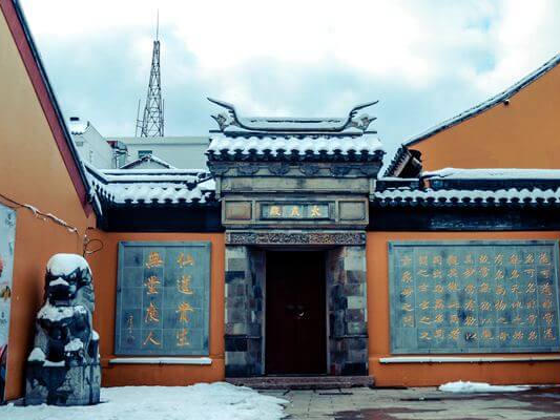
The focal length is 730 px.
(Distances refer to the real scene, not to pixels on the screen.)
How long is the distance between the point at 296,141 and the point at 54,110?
3.66 metres

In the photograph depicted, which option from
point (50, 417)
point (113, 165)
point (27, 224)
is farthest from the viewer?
point (113, 165)

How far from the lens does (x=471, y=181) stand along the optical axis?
11.1 m

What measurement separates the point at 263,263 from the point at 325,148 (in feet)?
6.82

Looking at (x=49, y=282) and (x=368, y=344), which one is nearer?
(x=49, y=282)

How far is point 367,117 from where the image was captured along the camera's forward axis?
11.2 m

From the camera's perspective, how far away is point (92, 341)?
818 cm

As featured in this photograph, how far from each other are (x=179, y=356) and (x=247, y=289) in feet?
4.50

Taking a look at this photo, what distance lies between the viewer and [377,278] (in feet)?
35.5

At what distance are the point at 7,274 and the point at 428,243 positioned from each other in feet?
19.8

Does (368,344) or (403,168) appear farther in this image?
(403,168)

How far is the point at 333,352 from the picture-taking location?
35.8 feet

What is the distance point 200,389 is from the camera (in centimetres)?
969

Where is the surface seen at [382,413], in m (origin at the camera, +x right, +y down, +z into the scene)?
(1.07, 2.12, 7.60)

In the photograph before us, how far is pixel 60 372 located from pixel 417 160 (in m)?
8.02

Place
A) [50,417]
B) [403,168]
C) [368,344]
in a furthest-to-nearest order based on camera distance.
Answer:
[403,168], [368,344], [50,417]

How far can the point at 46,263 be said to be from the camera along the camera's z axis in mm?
8655

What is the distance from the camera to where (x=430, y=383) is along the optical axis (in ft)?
34.6

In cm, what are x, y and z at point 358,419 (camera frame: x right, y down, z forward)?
(77, 206, 716)

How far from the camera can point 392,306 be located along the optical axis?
10698 millimetres

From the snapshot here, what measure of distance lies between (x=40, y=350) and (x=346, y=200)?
4873 mm

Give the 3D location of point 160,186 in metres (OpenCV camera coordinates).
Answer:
(-1.84, -0.36, 11.34)

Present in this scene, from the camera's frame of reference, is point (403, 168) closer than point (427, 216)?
No
